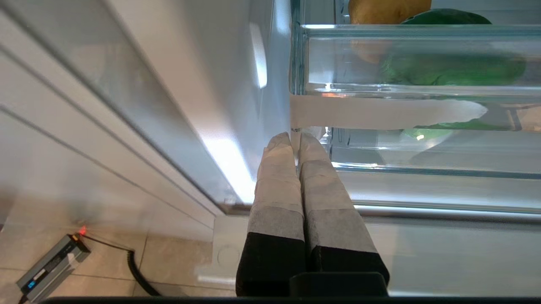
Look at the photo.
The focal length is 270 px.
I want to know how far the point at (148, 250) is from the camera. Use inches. Depth: 37.4 in.
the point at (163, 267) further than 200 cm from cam no
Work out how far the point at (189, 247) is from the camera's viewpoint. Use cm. It's about 93.9 cm away.
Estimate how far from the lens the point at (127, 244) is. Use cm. Roughly 92.7 cm from the viewpoint.
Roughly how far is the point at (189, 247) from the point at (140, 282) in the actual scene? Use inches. Roughly 6.9 in.
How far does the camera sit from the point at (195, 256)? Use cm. 92.5 cm or so.
